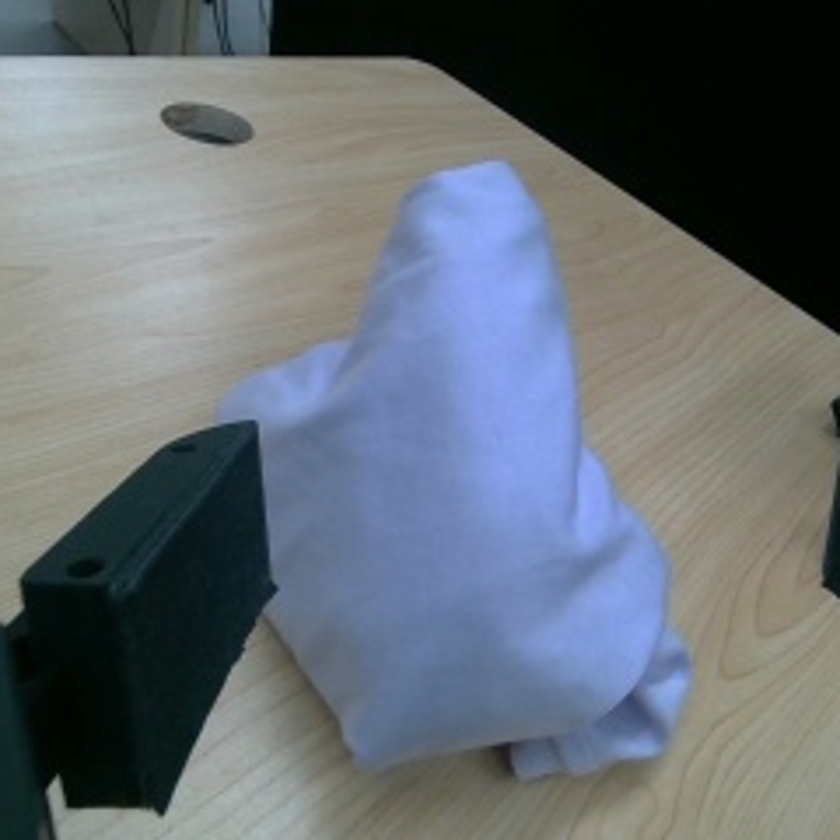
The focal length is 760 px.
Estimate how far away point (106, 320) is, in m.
0.281
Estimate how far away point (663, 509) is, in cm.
30.1
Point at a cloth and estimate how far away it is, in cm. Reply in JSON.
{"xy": [467, 607], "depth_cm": 16.4}
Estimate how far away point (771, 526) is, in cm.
31.5
